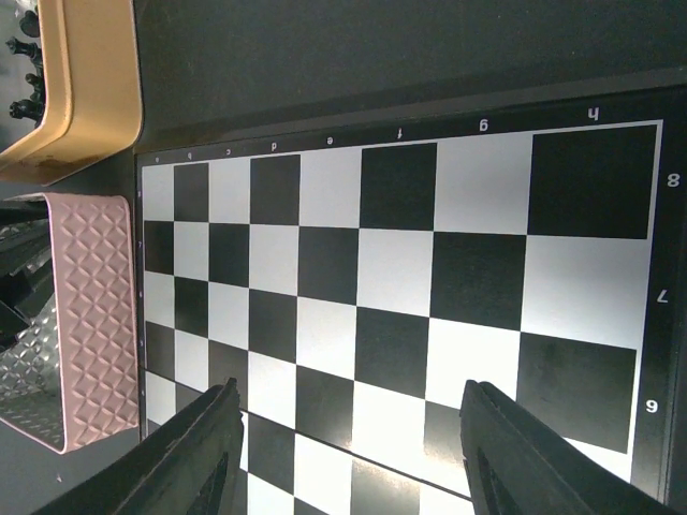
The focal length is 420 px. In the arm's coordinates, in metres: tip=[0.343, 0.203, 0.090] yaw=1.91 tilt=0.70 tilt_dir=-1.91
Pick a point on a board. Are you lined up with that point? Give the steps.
Board: pixel (351, 270)
Going straight down, the gripper lands at: (451, 345)
Gap right in the image: about -0.042 m
Gap up in the image: about 0.025 m
Image right, in the arm's axes = (cos(yaw), sin(yaw)) = (cos(1.91), sin(1.91)) = (-0.333, 0.943)
Image up, in the arm's axes = (-sin(yaw), cos(yaw)) = (-0.943, -0.333)
Move = gap right * image right + gap up * image up = -0.042 * (-0.333, 0.943) + 0.025 * (-0.943, -0.333) = (-0.010, -0.048) m
Goal = tip + move = (0.343, 0.203) + (-0.010, -0.048) = (0.333, 0.155) m
Distance to move = sqrt((-0.010)^2 + (-0.048)^2) = 0.049 m
Lined up (within 0.02 m)? 0.049 >= 0.02, so no
